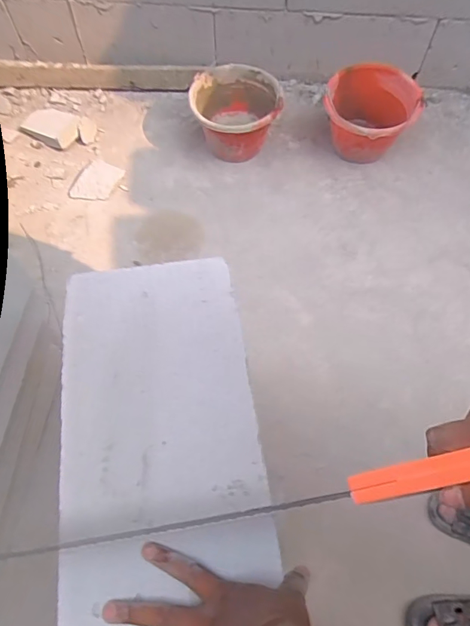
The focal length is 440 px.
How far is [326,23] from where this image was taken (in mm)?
1200

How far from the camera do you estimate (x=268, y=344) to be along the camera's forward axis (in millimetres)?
1023

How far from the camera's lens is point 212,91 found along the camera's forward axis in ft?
3.912

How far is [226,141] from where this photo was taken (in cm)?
126.1

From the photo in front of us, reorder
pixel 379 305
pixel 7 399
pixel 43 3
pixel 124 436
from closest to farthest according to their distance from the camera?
pixel 124 436 < pixel 7 399 < pixel 379 305 < pixel 43 3

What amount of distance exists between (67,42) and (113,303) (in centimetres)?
118.4

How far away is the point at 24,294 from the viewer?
1.029 m

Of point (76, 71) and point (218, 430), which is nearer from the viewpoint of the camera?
point (218, 430)

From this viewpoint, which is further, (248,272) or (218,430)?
(248,272)

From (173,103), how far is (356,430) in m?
1.062

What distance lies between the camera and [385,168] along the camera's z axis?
1233mm

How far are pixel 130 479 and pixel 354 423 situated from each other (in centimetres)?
65.2

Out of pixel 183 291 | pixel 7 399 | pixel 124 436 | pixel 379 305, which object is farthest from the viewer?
pixel 379 305

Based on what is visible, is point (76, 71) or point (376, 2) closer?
point (376, 2)

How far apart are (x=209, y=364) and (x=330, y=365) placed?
0.596 m

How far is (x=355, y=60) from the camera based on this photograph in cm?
128.1

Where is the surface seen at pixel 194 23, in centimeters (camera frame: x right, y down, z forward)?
(-11.4, -80.4, 122.5)

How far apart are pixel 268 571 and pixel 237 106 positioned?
1.173 m

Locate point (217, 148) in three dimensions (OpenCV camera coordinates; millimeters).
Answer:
(-51, -481, 1286)

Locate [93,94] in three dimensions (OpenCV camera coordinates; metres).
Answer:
(-0.427, -0.661, 1.333)

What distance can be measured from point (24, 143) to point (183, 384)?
1081mm

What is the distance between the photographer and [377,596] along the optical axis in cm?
81.8

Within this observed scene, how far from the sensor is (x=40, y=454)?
0.863 meters
